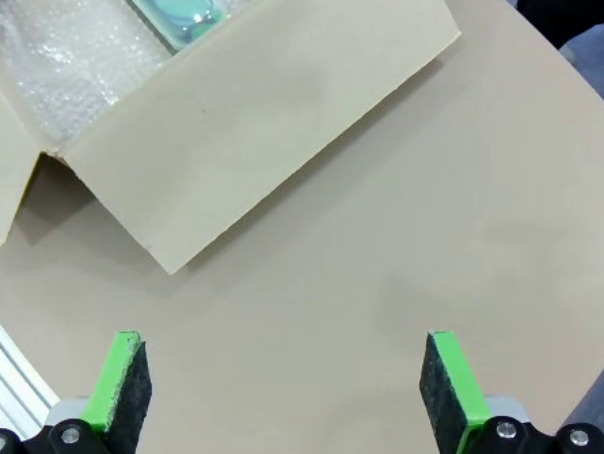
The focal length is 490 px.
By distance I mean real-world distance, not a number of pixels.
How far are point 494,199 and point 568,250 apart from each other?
0.10 m

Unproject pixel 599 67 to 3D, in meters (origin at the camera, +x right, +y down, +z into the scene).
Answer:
(1.036, -0.557, 1.435)

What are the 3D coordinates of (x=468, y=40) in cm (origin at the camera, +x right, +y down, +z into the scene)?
(16.9, -19.1, 45.7)

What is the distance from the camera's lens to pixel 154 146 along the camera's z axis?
346 mm

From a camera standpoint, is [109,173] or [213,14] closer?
[109,173]

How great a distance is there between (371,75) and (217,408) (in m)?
0.31

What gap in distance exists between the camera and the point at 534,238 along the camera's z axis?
17.04 inches

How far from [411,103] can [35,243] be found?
37.3cm

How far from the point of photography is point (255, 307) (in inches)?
16.20

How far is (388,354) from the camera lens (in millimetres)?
412

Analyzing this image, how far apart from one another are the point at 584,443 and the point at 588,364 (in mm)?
410

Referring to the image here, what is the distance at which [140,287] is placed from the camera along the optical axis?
0.41m

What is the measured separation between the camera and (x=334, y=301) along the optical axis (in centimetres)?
41.6

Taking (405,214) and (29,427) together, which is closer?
(405,214)

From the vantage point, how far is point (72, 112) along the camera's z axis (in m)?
0.40

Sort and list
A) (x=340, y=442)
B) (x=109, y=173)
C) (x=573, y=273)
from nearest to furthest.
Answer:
(x=109, y=173)
(x=340, y=442)
(x=573, y=273)

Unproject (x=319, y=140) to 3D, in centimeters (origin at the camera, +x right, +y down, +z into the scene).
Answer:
(1.4, -7.0, 39.7)

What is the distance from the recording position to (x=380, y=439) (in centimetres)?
40.2

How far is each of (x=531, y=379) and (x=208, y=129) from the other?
0.36 m

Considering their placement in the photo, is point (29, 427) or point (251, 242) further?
point (29, 427)

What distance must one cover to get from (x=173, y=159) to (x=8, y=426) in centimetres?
45.0

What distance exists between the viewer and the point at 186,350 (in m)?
0.40

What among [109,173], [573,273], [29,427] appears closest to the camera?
[109,173]
